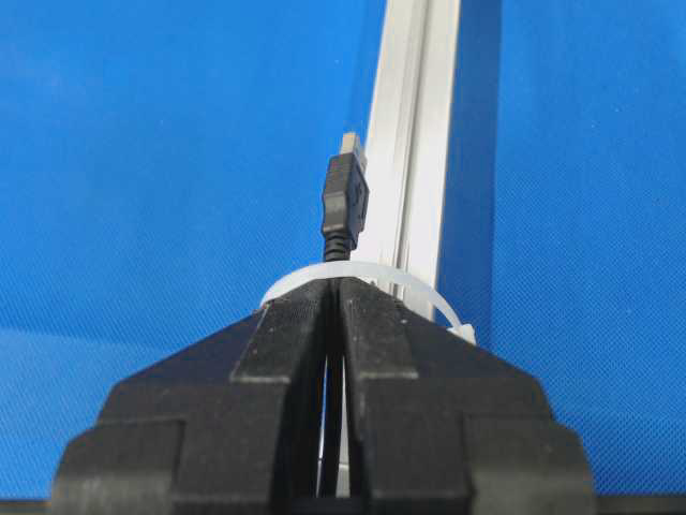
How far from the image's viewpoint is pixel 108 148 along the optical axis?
0.921 ft

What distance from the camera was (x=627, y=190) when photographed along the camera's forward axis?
0.895ft

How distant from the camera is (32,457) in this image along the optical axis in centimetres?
22.3

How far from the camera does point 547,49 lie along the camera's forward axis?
307 mm

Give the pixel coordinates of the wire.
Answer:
[345, 205]

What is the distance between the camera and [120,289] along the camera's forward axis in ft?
0.82

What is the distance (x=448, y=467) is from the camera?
0.225 ft

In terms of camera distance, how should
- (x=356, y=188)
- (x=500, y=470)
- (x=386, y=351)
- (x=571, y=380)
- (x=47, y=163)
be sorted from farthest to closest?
(x=47, y=163), (x=571, y=380), (x=356, y=188), (x=386, y=351), (x=500, y=470)

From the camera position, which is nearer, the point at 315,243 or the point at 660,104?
the point at 315,243

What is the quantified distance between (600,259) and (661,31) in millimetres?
126

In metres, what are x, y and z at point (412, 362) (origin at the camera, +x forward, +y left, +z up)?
(0.090, -0.009, -0.012)

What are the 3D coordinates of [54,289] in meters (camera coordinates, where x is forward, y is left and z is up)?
(0.251, 0.103, -0.008)

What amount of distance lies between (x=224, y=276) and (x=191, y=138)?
65 mm

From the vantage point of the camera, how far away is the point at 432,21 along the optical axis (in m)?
0.28

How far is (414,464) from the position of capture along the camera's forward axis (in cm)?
6.9

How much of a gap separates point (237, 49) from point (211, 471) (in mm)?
267

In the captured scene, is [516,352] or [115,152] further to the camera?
[115,152]

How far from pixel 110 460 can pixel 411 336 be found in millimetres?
49
